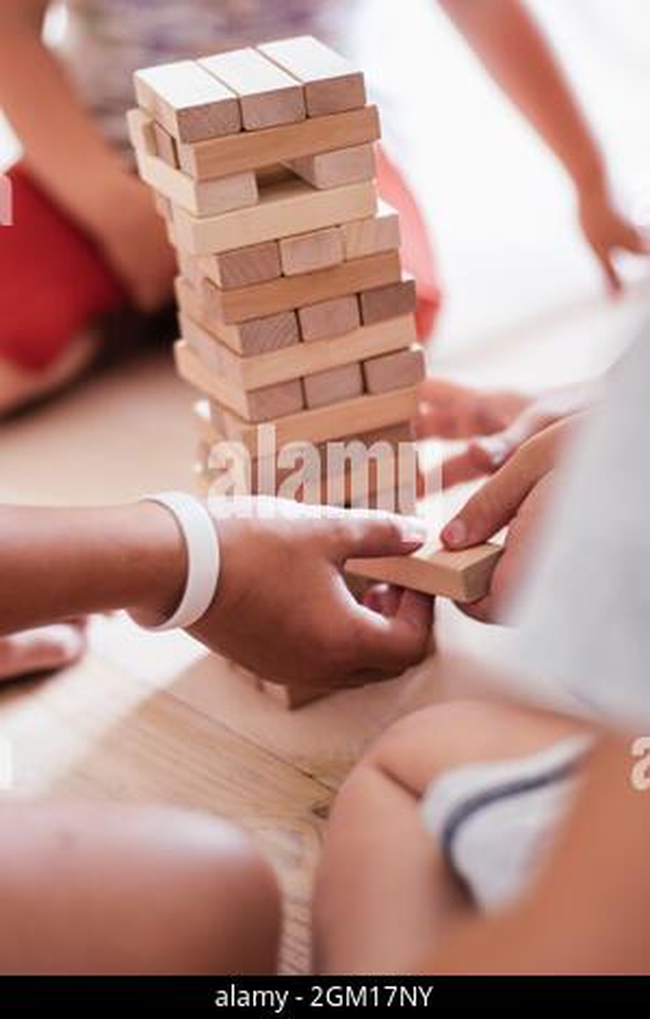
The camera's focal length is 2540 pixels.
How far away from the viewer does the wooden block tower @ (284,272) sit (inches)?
About 38.0 in
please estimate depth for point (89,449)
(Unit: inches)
About 49.3 in
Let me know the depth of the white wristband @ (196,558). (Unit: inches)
About 36.1 in
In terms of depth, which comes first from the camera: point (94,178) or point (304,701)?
Point (304,701)
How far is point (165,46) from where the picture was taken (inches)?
About 49.6 in
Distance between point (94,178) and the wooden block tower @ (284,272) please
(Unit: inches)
About 13.7 in
